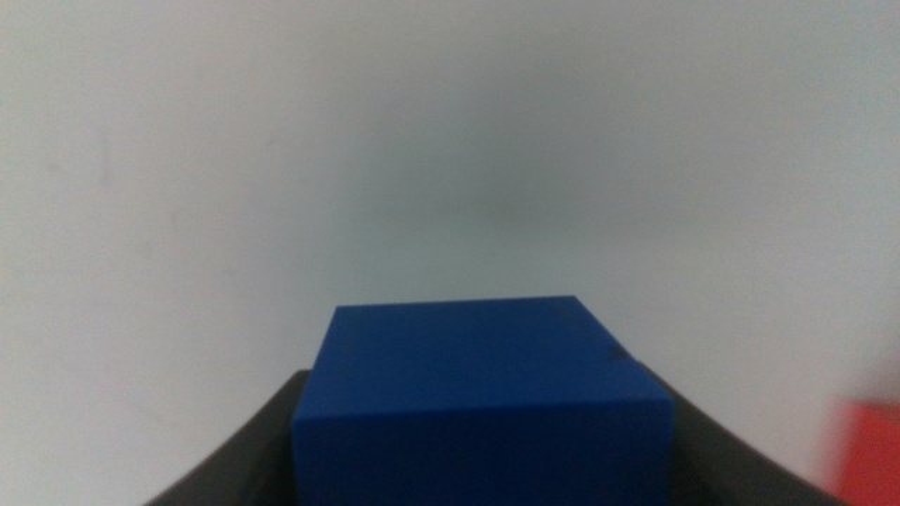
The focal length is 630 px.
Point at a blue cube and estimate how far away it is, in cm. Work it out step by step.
Pixel: (480, 402)
Edges: (300, 401), (671, 401)
Size in pixels = 671 - 300 = 371 px
Physical size ≈ 5.6 cm
Depth = focal length * physical size / size in pixels = 630 * 5.6 / 371 = 9.5 cm
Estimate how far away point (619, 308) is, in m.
0.213
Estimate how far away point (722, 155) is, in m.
0.206
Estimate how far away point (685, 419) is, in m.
0.093
